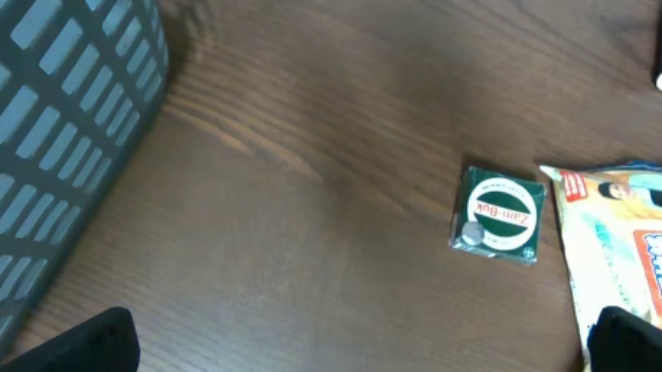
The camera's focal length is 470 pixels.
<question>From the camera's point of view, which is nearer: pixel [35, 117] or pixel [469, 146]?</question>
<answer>Pixel [35, 117].</answer>
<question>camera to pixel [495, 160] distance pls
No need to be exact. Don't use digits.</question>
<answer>Thirty-nine centimetres.</answer>
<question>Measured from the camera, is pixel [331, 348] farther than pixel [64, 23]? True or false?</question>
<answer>True.</answer>
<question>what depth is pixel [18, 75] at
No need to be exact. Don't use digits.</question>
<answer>Twenty centimetres.</answer>
